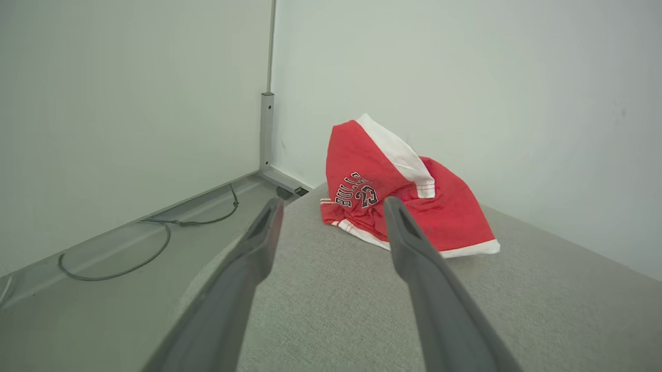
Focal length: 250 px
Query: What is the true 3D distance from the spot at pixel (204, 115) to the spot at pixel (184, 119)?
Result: Estimated: 5.8 centimetres.
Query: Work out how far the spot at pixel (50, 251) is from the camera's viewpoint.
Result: Close to 52.1 centimetres.
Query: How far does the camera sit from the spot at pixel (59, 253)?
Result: It's 54.1 centimetres away.
